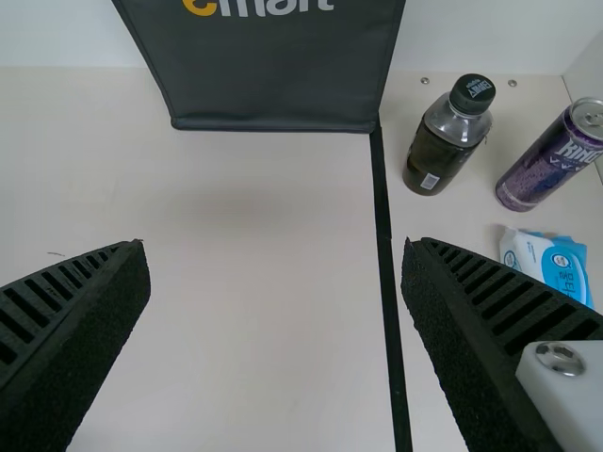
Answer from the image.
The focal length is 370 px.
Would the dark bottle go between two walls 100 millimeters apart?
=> Yes.
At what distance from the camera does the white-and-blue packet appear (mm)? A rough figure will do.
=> Around 421 millimeters.
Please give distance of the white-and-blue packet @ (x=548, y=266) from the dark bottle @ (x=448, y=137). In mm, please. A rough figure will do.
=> Around 191 millimeters.
